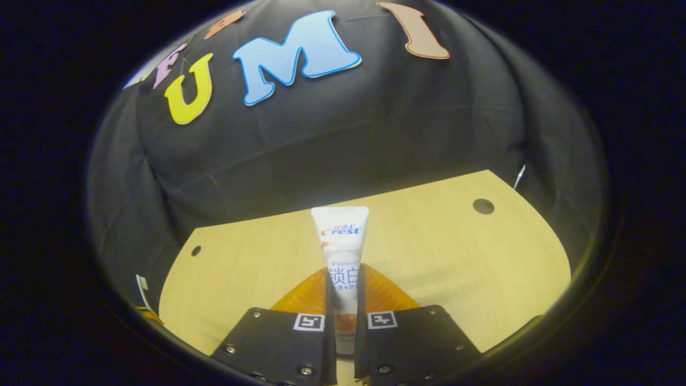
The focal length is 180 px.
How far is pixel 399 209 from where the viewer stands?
399 mm

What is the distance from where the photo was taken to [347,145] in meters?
0.47

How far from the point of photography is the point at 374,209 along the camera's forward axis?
0.42 m

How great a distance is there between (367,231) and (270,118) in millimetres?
444

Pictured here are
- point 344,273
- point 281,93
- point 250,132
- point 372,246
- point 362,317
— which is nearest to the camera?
point 362,317

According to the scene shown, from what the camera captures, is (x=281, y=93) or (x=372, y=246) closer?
(x=372, y=246)

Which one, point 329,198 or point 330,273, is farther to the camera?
point 329,198

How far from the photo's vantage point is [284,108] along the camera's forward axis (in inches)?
16.12

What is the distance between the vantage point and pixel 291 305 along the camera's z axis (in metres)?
0.08

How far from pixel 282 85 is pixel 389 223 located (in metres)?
0.51

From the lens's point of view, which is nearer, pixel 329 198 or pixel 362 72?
pixel 362 72

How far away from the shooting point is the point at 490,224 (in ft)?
0.87

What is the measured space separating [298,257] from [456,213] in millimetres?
371

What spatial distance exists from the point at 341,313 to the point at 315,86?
52.0cm

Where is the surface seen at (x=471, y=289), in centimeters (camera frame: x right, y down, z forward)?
(20.1, 16.4, 17.5)

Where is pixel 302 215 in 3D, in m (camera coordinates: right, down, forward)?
(-0.122, 0.060, 0.484)

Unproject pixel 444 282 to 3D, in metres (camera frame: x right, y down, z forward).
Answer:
(0.161, 0.154, 0.210)

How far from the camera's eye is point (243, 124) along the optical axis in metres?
0.44

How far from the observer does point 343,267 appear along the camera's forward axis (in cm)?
11.5

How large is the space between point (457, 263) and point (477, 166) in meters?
0.47

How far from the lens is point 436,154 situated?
0.47 meters

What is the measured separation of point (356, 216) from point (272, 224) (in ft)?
1.41

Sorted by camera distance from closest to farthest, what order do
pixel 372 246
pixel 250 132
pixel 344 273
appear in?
pixel 344 273, pixel 372 246, pixel 250 132
